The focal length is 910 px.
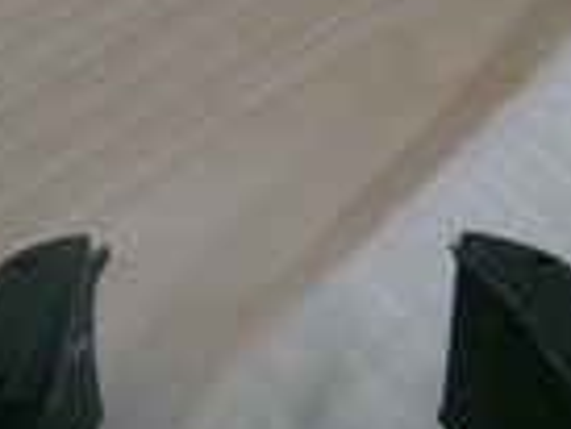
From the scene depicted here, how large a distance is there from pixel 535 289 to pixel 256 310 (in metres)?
0.063

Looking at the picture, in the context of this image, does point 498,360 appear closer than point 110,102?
Yes

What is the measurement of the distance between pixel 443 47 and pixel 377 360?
74mm

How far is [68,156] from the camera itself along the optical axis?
0.151 meters

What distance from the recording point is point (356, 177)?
0.541 feet

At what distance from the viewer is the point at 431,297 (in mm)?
155

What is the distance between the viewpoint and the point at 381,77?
0.590ft

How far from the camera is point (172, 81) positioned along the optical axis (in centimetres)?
16.6

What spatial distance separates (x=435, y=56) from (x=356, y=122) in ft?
0.089

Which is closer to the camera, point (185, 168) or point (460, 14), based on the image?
point (185, 168)

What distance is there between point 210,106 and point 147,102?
0.037ft

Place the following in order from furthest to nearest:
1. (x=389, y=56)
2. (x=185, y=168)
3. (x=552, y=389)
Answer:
1. (x=389, y=56)
2. (x=185, y=168)
3. (x=552, y=389)

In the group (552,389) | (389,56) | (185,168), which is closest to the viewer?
(552,389)

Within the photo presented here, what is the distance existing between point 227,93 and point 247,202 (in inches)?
0.93

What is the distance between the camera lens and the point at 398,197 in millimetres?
165

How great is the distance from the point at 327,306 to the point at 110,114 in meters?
0.050

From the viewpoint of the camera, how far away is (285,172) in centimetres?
16.1

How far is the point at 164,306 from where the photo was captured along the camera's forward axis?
0.141 m

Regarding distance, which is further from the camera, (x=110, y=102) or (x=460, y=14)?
(x=460, y=14)

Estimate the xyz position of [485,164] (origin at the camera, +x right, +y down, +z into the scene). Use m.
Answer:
(0.037, -0.009, 0.174)

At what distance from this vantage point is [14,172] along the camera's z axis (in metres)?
0.146

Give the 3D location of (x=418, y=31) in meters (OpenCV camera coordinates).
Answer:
(0.027, -0.037, 0.190)

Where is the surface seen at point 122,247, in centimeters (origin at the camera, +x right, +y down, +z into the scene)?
(-2.6, 0.5, 14.4)
